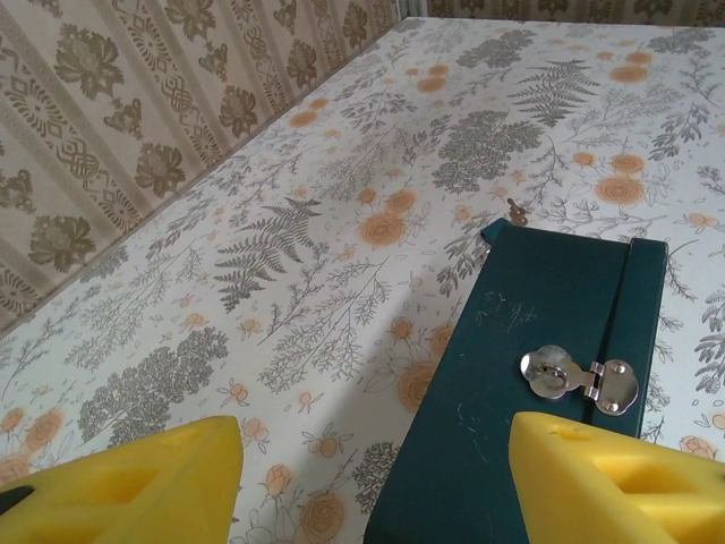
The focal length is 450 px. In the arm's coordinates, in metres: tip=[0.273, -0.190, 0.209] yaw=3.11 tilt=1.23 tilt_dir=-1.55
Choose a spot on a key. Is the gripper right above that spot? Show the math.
Key: at (518, 211)
Where the gripper would land: (401, 532)
Error right in the image ≈ 0.115 m
Error up in the image ≈ 0.290 m
Image right, in the arm's axes = (cos(yaw), sin(yaw)) = (cos(3.11), sin(3.11)) = (-1.000, 0.032)
Image up, in the arm's axes = (-sin(yaw), cos(yaw)) = (-0.032, -1.000)
Move = error right · image right + error up · image up = 0.115 · (-1.000, 0.032) + 0.290 · (-0.032, -1.000) = (-0.124, -0.286) m
Target = tip + move = (0.273, -0.190) + (-0.124, -0.286) = (0.149, -0.476) m
Length of the move = √((-0.124)² + (-0.286)²) = 0.312 m
Lined up (within 0.02 m)? 0.312 ≥ 0.02, so no
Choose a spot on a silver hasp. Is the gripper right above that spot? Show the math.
Silver hasp: at (580, 377)
Where the gripper would land: (401, 532)
Error right in the image ≈ 0.070 m
Error up in the image ≈ 0.046 m
Image right, in the arm's axes = (cos(yaw), sin(yaw)) = (cos(3.11), sin(3.11)) = (-1.000, 0.032)
Image up, in the arm's axes = (-sin(yaw), cos(yaw)) = (-0.032, -1.000)
Move = error right · image right + error up · image up = 0.070 · (-1.000, 0.032) + 0.046 · (-0.032, -1.000) = (-0.071, -0.044) m
Target = tip + move = (0.273, -0.190) + (-0.071, -0.044) = (0.202, -0.234) m
Length of the move = √((-0.071)² + (-0.044)²) = 0.084 m
Lined up (within 0.02 m)? 0.084 ≥ 0.02, so no
